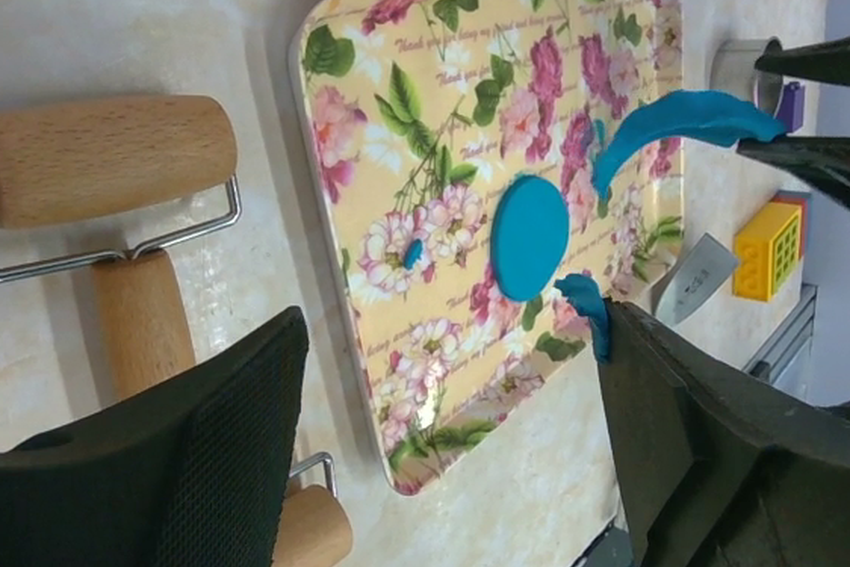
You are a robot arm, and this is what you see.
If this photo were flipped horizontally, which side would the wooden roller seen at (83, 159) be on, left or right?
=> Right
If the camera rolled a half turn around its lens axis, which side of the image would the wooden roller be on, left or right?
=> Right
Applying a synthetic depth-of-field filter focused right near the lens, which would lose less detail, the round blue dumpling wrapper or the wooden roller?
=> The wooden roller
